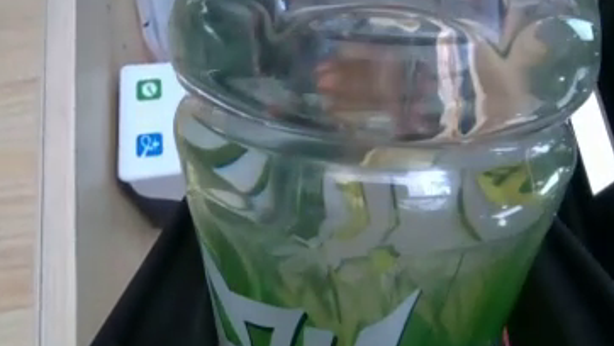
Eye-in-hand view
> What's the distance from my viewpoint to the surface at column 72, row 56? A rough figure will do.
about 35 cm
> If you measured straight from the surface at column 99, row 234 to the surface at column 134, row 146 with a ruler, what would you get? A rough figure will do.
about 7 cm
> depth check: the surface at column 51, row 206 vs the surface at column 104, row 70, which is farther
the surface at column 104, row 70
